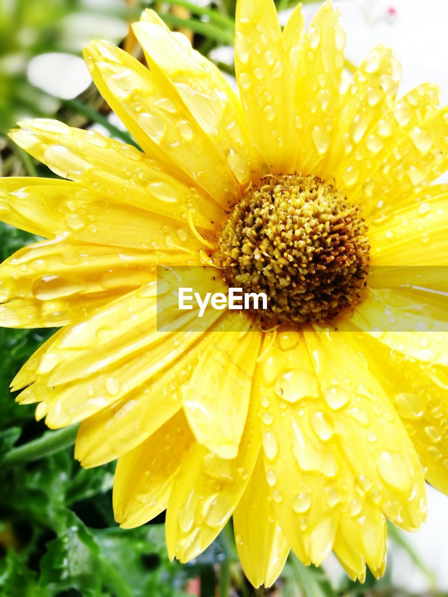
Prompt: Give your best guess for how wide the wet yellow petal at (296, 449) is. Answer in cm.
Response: 0.8 cm

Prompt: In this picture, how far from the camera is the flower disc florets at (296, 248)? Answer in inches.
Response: 4.2 in

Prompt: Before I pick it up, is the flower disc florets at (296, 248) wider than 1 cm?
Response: yes

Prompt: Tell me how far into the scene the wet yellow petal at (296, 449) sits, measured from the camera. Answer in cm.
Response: 9.3 cm

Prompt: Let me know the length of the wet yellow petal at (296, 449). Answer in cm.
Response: 2.8 cm

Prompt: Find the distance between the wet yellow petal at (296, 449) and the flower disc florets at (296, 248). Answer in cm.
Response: 2.9 cm

